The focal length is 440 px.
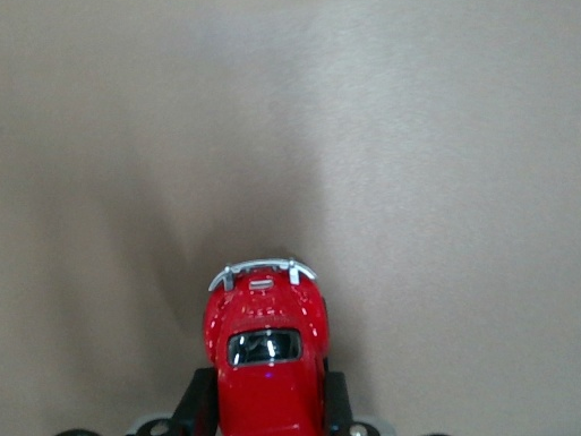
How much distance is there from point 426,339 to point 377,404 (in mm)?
35

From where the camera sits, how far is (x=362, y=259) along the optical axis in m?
0.173

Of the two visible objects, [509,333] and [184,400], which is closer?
[184,400]

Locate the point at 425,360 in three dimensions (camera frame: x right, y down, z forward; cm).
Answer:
(5.6, 5.9, 17.8)

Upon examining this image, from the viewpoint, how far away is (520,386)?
0.180m

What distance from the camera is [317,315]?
157mm

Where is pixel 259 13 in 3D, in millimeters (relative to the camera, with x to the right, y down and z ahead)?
(-11, -74, 162)

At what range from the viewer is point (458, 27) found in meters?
0.164

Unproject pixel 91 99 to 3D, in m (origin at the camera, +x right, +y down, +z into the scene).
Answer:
(-0.073, -0.043, 0.164)

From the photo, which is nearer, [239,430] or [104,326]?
[239,430]

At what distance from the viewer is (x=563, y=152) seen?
0.170m

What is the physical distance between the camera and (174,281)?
17.2 centimetres

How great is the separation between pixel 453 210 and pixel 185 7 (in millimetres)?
126

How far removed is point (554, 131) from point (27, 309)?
21.8cm

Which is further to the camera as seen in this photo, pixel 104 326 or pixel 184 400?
pixel 104 326

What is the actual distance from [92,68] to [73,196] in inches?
1.87

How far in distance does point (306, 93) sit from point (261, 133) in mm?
22

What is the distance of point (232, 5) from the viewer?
0.162 metres

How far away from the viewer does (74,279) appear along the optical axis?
171 millimetres

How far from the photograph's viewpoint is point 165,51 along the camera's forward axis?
163 mm

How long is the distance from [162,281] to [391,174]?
9.8 cm
